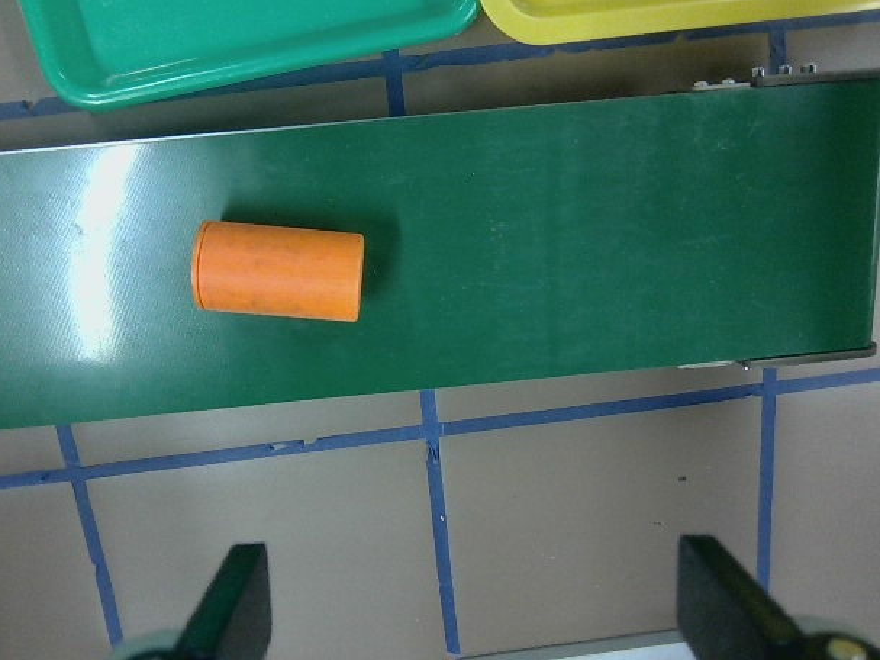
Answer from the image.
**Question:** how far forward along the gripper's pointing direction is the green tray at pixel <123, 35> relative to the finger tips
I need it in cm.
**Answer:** About 25.3 centimeters.

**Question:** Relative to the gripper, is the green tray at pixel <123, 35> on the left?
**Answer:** Yep.

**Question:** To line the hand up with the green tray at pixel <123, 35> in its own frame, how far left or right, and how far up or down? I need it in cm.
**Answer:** Left: 18.4 centimeters, up: 19.2 centimeters.

